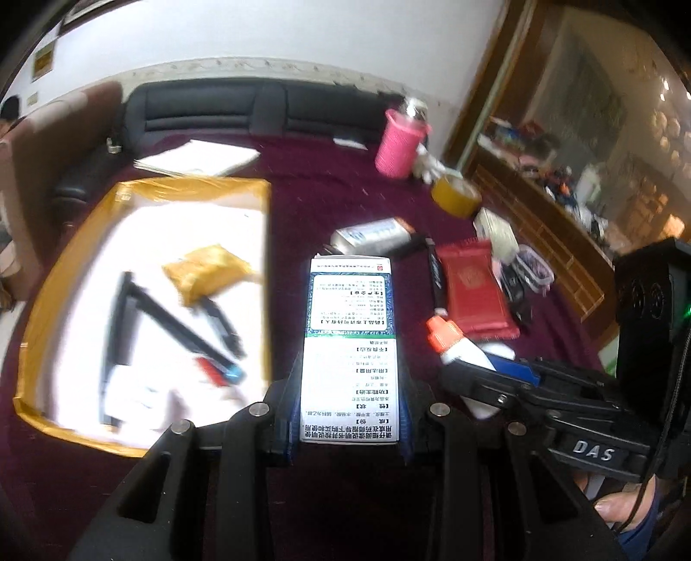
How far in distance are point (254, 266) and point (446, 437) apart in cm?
24.0

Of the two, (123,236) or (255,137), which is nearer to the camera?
(123,236)

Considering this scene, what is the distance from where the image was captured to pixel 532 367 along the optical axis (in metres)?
0.147

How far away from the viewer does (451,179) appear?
1.710ft

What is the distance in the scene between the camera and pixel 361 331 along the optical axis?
0.325 feet

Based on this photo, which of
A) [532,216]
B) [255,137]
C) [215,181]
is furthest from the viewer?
[532,216]

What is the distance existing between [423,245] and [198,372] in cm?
33.1

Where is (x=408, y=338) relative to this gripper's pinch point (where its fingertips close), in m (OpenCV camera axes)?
(0.061, 0.011, 0.124)

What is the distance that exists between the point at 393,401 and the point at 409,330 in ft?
0.593

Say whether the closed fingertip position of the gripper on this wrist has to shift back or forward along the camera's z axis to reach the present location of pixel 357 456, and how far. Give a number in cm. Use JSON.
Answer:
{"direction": "forward", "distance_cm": 3.5}

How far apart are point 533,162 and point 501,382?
1463 millimetres

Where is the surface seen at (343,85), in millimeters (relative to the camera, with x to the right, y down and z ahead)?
(-20, -1218, 1216)

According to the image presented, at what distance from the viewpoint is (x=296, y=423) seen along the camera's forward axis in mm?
79

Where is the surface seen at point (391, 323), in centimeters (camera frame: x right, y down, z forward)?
(1.7, 1.2, 10.1)

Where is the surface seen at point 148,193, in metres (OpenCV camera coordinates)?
(-0.266, -0.133, 0.263)

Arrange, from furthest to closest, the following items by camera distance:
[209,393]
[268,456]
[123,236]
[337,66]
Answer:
[337,66] > [123,236] > [209,393] > [268,456]

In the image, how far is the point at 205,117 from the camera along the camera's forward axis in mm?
979

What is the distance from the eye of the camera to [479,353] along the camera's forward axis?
5.89 inches

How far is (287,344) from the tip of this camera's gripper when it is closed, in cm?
9.8

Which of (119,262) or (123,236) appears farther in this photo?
(123,236)

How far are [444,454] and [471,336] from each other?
0.690 feet

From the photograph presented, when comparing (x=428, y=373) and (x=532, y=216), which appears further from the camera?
(x=532, y=216)

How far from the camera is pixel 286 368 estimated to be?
0.657ft

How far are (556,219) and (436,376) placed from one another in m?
1.027

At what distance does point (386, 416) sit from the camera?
8.3cm

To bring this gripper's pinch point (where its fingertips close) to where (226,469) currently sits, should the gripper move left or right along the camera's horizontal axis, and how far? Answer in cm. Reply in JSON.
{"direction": "left", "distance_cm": 3.1}

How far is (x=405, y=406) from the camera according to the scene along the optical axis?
0.084 meters
